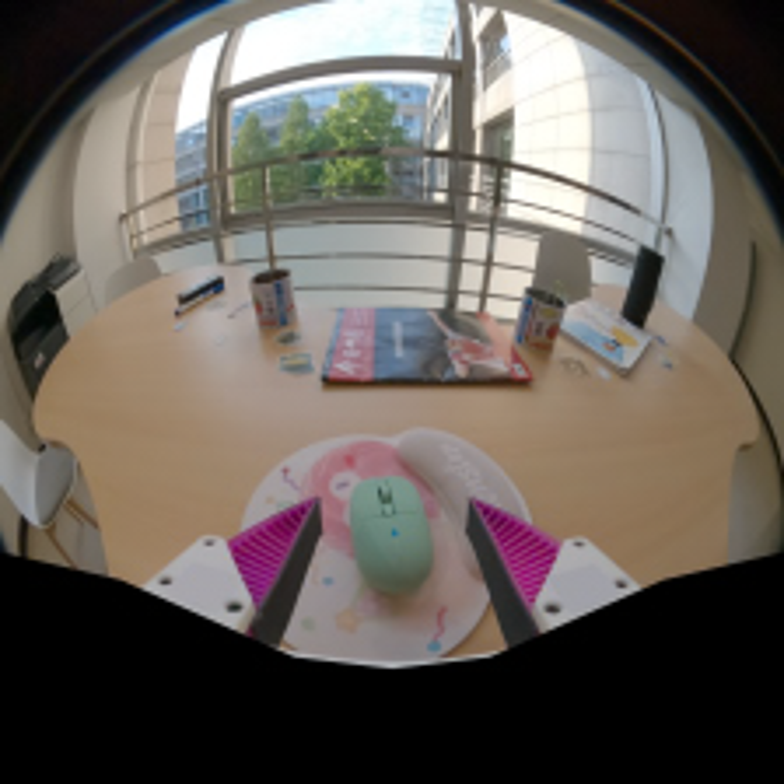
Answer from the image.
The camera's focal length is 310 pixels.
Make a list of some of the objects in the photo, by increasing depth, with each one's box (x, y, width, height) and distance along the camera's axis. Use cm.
1. mint green computer mouse: [350, 476, 84, 119], 19.8 cm
2. pen cup: [514, 287, 53, 63], 41.3 cm
3. magazine: [322, 308, 210, 77], 44.0 cm
4. pen cup: [248, 270, 50, 59], 44.6 cm
5. magazine: [560, 298, 91, 76], 51.3 cm
6. white chair: [532, 231, 60, 70], 120.1 cm

